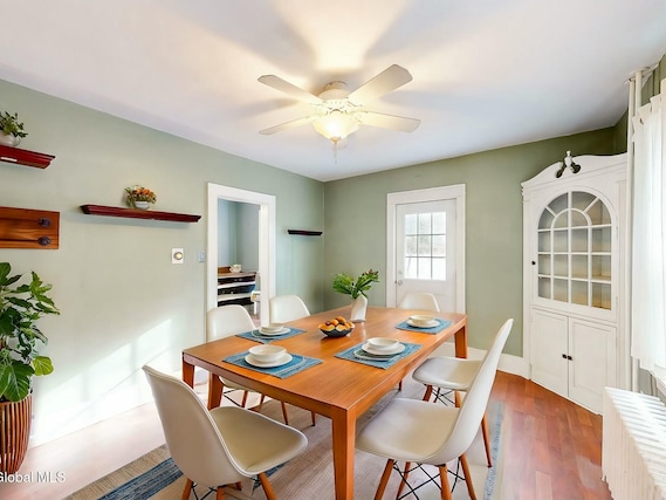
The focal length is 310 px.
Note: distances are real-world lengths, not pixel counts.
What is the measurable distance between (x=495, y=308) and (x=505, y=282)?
1.01 feet

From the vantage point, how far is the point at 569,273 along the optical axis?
2961 mm

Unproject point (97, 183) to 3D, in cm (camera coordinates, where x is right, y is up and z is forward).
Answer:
(-189, 53, 244)

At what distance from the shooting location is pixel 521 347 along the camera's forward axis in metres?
3.40

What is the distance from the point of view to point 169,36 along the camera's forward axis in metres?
1.61

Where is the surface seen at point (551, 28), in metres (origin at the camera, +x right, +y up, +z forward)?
(1.11, 1.12, 1.64)

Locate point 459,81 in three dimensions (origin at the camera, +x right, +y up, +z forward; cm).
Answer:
(83, 111, 210)

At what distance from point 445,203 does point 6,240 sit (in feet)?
13.3

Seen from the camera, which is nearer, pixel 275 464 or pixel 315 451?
pixel 275 464

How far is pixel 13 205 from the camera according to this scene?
2.03m

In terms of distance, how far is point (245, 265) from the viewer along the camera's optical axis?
6.64 m

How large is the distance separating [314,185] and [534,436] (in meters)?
3.81

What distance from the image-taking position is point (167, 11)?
4.74 feet

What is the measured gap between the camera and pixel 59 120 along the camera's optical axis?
2.23m

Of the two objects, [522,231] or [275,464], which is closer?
[275,464]

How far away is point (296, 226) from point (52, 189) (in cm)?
274

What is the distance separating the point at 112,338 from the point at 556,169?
4175mm

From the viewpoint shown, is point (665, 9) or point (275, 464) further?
point (665, 9)

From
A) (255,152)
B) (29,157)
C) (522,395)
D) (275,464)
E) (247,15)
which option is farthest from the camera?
(255,152)

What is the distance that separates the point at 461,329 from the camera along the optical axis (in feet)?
8.43

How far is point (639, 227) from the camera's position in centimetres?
196

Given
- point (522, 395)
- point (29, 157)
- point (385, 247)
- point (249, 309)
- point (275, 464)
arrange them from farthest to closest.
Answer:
point (249, 309) > point (385, 247) > point (522, 395) > point (29, 157) > point (275, 464)

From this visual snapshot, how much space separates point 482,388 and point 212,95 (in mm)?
2418
